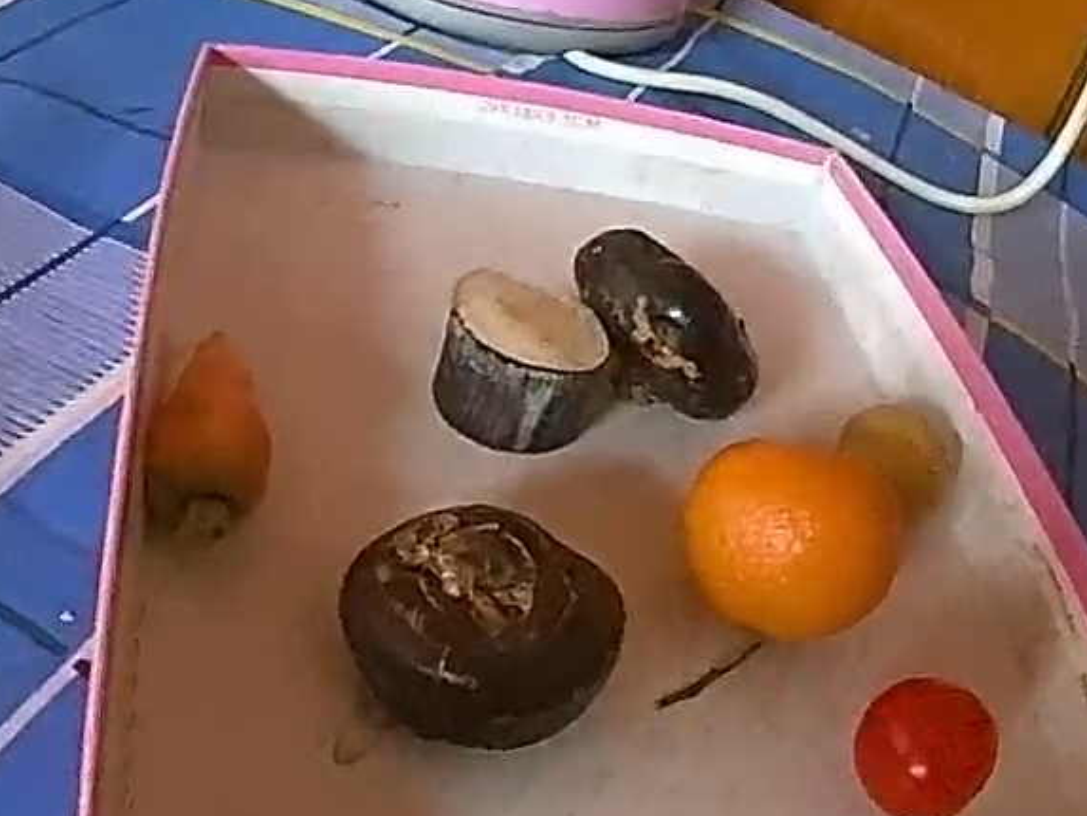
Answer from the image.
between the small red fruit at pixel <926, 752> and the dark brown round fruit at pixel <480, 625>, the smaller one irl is the small red fruit.
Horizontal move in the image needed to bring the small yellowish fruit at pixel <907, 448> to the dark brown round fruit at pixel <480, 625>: left.
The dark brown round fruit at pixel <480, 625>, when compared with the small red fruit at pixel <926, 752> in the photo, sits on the left.
